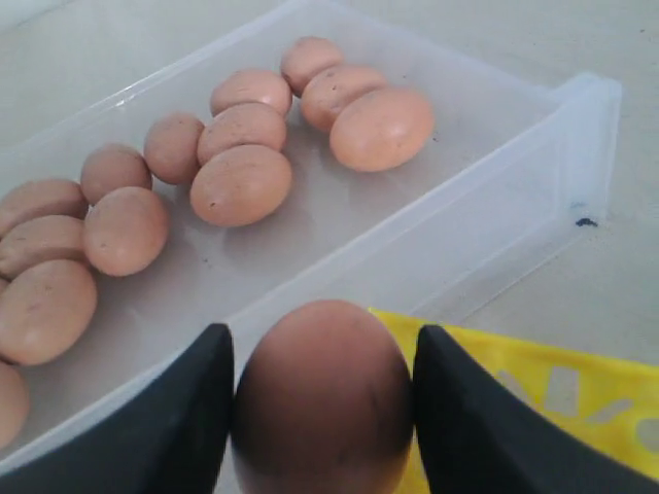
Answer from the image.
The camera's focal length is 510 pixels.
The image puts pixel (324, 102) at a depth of 30 cm.
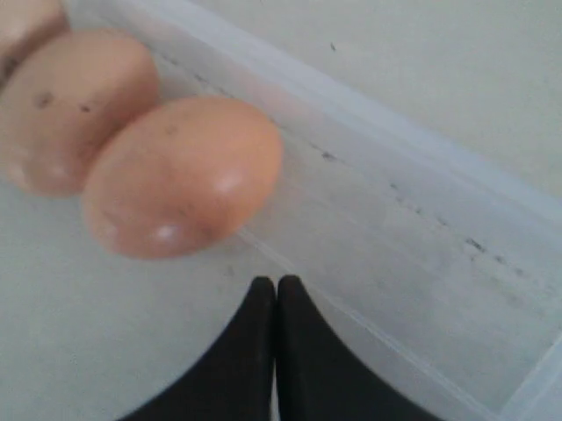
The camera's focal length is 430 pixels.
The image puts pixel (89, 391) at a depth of 14 cm.
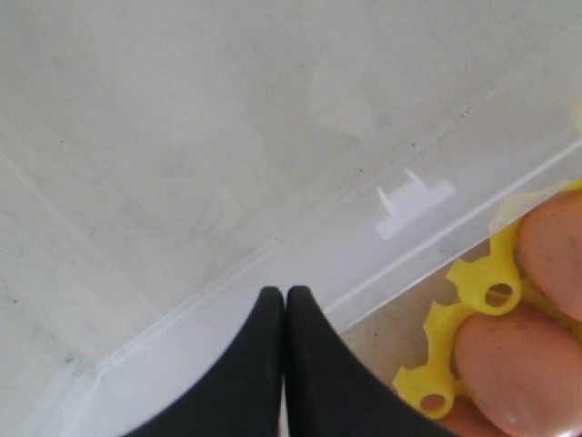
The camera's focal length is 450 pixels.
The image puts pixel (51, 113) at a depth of 17 cm.
